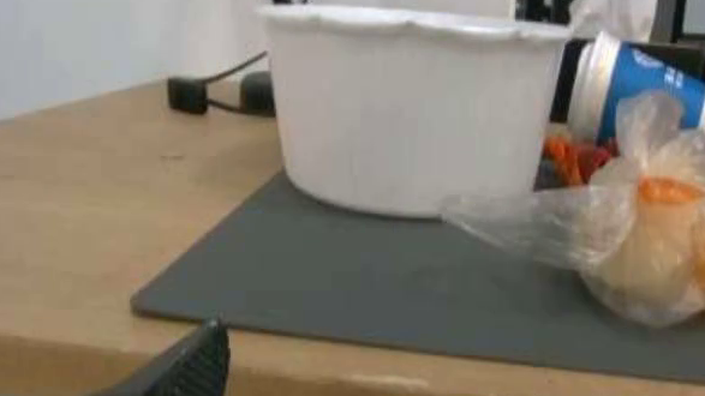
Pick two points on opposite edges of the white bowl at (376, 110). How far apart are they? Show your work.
Real size ≈ 17.8 cm
Edges: (277, 102), (545, 125)
Size in pixels = √((545 - 277)² + (125 - 102)²) = 269 px
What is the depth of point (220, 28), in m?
0.863
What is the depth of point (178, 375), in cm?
9.8
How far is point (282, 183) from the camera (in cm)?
44.1
